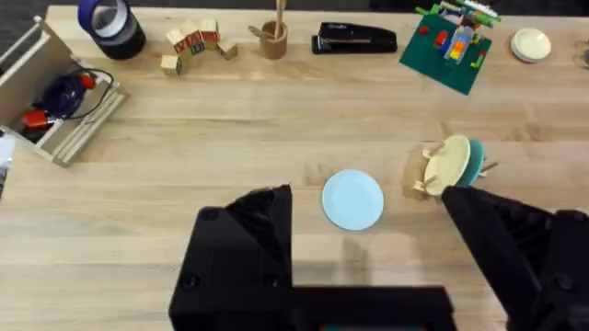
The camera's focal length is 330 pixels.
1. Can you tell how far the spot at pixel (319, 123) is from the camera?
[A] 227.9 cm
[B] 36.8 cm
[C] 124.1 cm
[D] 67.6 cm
[D] 67.6 cm
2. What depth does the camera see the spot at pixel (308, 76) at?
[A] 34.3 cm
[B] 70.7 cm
[B] 70.7 cm
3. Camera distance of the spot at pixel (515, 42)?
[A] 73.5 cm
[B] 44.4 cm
[A] 73.5 cm
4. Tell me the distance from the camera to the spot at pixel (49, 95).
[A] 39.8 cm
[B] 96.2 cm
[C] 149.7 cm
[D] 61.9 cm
[D] 61.9 cm
